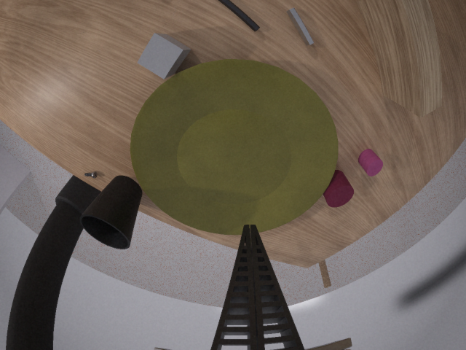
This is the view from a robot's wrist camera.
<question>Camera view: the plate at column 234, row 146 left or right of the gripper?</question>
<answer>Left</answer>
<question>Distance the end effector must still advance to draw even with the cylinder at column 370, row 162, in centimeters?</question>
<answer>6.3 cm</answer>
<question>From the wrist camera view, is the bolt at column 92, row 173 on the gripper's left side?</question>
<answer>Yes</answer>
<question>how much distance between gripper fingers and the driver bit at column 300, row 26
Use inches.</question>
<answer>6.5 in</answer>
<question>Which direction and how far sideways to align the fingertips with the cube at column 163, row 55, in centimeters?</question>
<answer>Left 6.4 cm</answer>
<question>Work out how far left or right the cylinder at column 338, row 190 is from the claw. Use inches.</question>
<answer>Right 4.3 in</answer>
